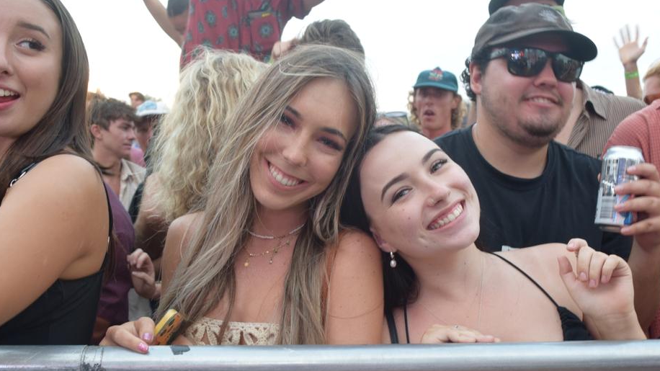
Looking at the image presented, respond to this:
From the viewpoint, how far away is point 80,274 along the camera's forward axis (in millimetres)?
1800

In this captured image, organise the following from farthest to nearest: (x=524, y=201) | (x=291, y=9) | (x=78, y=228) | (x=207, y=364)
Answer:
(x=291, y=9), (x=524, y=201), (x=78, y=228), (x=207, y=364)

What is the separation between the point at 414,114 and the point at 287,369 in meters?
4.92

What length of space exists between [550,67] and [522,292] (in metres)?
1.05

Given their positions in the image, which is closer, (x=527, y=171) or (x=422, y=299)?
(x=422, y=299)

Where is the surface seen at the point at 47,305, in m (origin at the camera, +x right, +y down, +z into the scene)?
(-0.77, 0.33, 1.73)

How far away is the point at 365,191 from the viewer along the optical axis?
6.83ft

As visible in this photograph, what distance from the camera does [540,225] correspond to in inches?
97.9

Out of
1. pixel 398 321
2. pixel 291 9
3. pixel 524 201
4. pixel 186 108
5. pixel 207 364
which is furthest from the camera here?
pixel 291 9

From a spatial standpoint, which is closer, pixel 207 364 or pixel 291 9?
pixel 207 364

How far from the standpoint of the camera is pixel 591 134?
3958mm

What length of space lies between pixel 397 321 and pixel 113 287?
1.38 m

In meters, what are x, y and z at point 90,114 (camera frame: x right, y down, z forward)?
(-2.29, -0.68, 6.14)

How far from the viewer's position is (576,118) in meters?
4.00

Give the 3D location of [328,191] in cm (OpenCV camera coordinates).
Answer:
(0, 2, 212)

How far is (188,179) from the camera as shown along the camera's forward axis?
2929 mm

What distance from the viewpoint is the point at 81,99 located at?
6.73 feet

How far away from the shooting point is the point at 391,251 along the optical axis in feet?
6.69

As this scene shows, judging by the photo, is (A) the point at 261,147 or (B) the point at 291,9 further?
(B) the point at 291,9

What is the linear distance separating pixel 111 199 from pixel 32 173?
943 millimetres

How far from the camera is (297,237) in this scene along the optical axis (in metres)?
2.16

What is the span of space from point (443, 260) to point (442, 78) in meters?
3.85

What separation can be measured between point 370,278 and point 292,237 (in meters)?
0.35
